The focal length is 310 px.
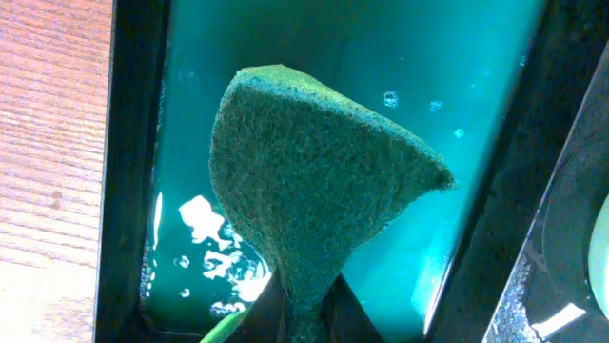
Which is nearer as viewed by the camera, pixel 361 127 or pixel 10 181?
pixel 361 127

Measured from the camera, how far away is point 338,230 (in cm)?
7.7

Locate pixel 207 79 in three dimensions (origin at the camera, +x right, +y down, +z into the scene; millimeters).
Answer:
(-46, -43, 145)

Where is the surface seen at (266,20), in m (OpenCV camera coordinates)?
(-0.018, -0.069, 0.141)

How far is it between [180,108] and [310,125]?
0.321 ft

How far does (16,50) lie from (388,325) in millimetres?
242

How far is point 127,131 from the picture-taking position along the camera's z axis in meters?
0.12

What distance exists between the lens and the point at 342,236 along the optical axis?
0.08 metres

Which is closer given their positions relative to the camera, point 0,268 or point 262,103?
point 262,103

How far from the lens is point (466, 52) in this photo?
15.5 cm

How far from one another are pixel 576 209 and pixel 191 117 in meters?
0.23

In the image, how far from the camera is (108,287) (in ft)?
0.43

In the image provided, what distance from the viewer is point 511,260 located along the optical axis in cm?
15.0

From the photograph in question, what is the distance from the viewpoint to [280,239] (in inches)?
3.10

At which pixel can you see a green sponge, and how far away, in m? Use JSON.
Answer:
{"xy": [314, 181], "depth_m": 0.074}

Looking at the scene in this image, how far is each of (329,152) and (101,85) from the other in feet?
0.42

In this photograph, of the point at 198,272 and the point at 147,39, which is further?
the point at 198,272

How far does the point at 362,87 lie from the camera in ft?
0.51
